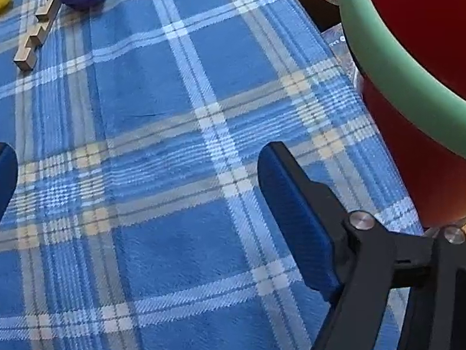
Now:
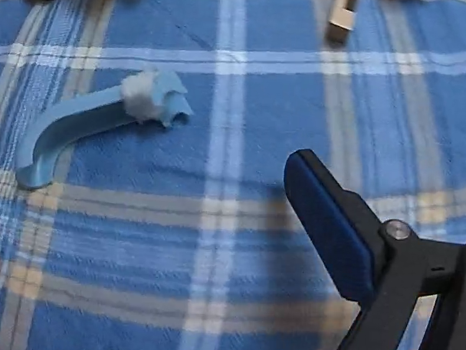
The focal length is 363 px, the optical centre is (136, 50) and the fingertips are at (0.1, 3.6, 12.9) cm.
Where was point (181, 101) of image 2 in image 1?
out of view
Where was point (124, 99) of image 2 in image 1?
out of view
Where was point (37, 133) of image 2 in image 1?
out of view
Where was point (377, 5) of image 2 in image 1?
[61, 32]
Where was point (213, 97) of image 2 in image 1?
out of view
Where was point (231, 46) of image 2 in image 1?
out of view
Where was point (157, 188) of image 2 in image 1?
out of view
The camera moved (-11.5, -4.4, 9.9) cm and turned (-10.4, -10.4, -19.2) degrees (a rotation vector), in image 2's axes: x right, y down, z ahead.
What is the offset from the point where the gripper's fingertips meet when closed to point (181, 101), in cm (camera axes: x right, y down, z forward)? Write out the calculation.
Same point in image 1: out of view, so can't triangulate
Estimated depth ≈ 14.2 cm
Right of the camera = (x - centre x) · depth / focal length = (181 - 136) · 14.2 / 363 = 1.8 cm
Down from the camera = (y - centre y) · depth / focal length = (101 - 50) · 14.2 / 363 = 2.0 cm
Offset = (right, down, depth) - fingertips = (1.8, 2.0, 14.2) - (0.1, 3.6, 12.9) = (1.7, -1.6, 1.3) cm
Would closing now pinch that exact spot? no
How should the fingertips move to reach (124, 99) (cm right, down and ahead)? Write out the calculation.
Same point in image 1: out of view, so can't triangulate
Estimated depth ≈ 13.4 cm
Right of the camera = (x - centre x) · depth / focal length = (124 - 136) · 13.4 / 363 = -0.4 cm
Down from the camera = (y - centre y) · depth / focal length = (99 - 50) · 13.4 / 363 = 1.8 cm
Offset = (right, down, depth) - fingertips = (-0.4, 1.8, 13.4) - (0.1, 3.6, 12.9) = (-0.5, -1.8, 0.5) cm
Would closing now pinch that exact spot? maybe
